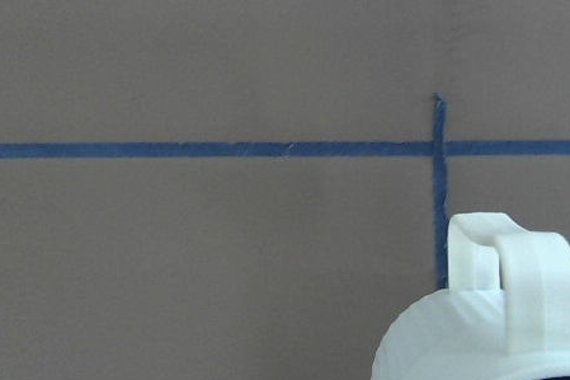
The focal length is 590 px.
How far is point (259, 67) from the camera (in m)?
0.381
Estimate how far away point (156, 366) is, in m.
0.382
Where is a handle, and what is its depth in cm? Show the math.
Location: (507, 253)
Endpoints: (514, 223), (514, 352)
Size in pixels = 352 - 223 = 129 px
Real size ~ 3.8 cm
Depth = focal length * real size / size in pixels = 590 * 3.8 / 129 = 17.4 cm
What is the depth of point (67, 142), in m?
0.381
